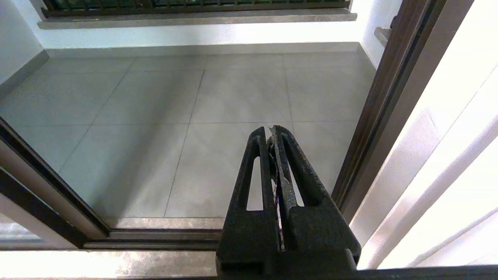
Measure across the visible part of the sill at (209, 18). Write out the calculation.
True size ≈ 241.3 cm
Edge pixels: (37, 23), (356, 14)
Size in the image = √((356 - 37)² + (23 - 14)²) = 319 px
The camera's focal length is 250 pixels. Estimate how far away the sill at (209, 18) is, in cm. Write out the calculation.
Depth = focal length · true size / size in the image = 250 · 241.3 / 319 = 189.1 cm
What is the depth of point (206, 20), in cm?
188.5
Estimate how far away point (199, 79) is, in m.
1.775
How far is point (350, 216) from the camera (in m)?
0.739
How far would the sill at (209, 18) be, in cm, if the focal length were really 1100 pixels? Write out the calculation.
Depth = focal length · true size / size in the image = 1100 · 241.3 / 319 = 832.1 cm
